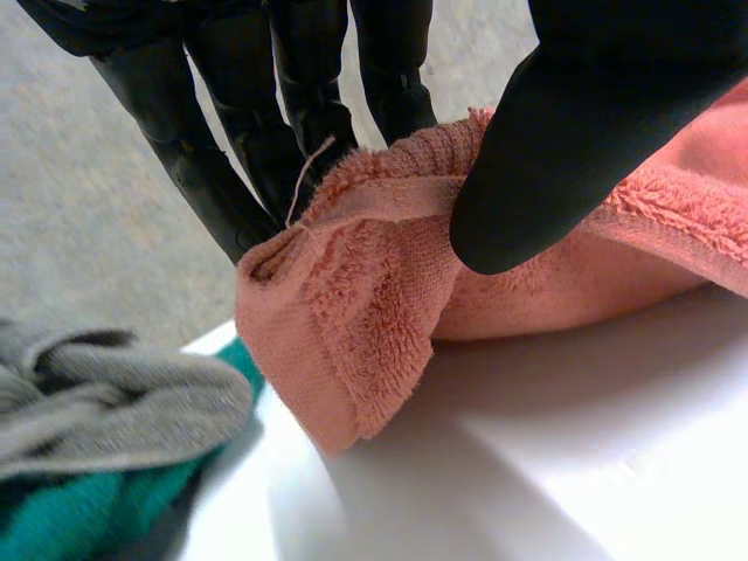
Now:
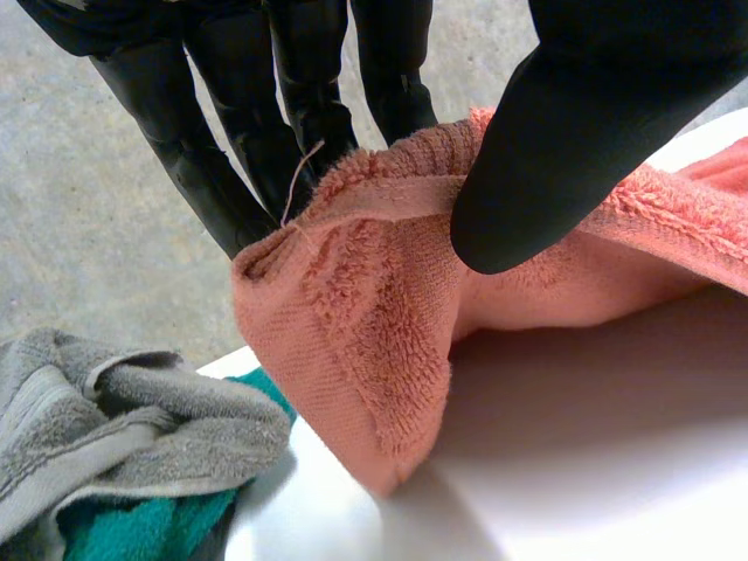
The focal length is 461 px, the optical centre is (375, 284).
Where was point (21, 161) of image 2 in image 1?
out of view
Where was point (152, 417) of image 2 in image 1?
[98, 394]
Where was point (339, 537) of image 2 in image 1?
[306, 495]
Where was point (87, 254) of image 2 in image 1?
[35, 245]
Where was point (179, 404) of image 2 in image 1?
[129, 378]
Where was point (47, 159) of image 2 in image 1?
out of view
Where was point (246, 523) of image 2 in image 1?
[210, 494]
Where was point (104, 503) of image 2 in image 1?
[35, 479]
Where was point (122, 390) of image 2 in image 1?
[66, 370]
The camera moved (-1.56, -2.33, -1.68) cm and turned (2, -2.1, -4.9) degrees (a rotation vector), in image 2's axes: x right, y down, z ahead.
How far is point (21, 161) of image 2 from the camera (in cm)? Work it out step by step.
Match in image 1: out of view, so can't triangulate
Estimated depth ≈ 53.8 cm
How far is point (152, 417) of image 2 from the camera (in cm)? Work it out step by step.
Match in image 1: (98, 394)
Lens distortion: small
With the camera's turn undone = (98, 394) rotated by (-2, 2.1, 4.9) degrees = (110, 385)
Shift in x = 110 - 152 = -42 px
Pixels from centre = 110 - 375 = -265 px
Depth = (focal length · move right - pixels from centre · move ahead) / shift = (461 · (-1.56) - (-265) · (-1.68)) / (-42) = (-719.16 - 445.2) / (-42) = -1164.36 / (-42) = 27.7 cm
